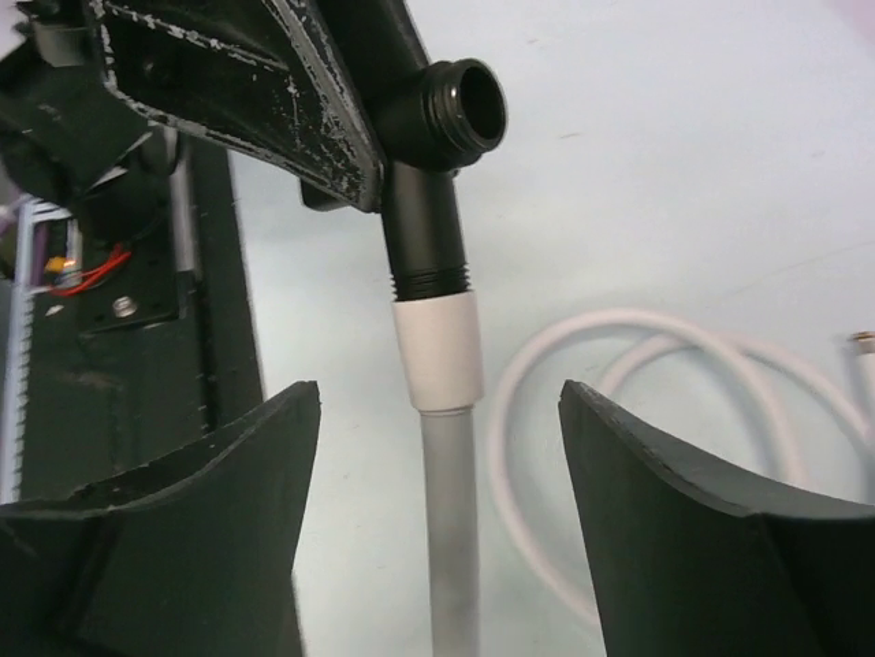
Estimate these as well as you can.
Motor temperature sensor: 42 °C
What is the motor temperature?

The motor temperature is 42 °C.

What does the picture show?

A black threaded fitting joined by a white collar to a grey pipe, with a coiled pale hose on a light surface behind it and dark jaws in the foreground.

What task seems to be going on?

The robot seems to be getting ready to grip or work on a pipe fitting.

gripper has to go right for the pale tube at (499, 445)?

Yes.

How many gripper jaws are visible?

Two jaws

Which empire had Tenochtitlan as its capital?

Tenochtitlan was the capital of the Aztec Empire.

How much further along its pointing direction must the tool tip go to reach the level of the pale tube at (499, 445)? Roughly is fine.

90 millimeters more.

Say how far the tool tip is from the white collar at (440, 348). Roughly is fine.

About 23 millimeters.

